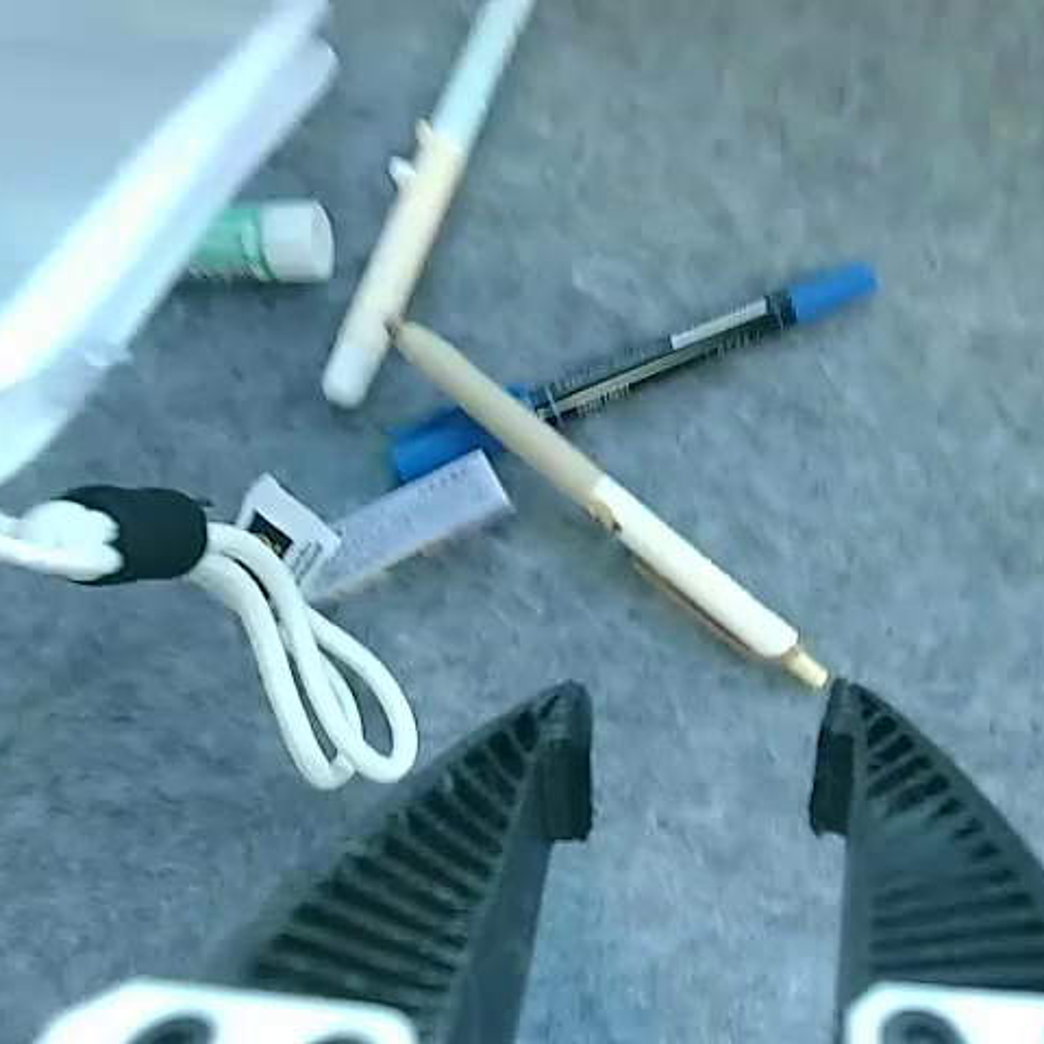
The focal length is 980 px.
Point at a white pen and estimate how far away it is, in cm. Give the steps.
Pixel: (427, 199)
Opposite edges: (398, 187), (448, 208)
Apparent size = √((448 - 398)² + (208 - 187)²) = 54 px
True size ≈ 1.4 cm
Distance from the camera = focal length × true size / apparent size = 980 × 1.4 / 54 = 25.4 cm
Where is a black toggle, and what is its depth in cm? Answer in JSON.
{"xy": [138, 529], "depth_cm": 15.3}
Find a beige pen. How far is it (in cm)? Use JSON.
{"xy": [599, 501], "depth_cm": 24.7}
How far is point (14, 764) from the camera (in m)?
0.245
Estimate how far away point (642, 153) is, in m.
0.282
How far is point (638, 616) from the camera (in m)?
0.258
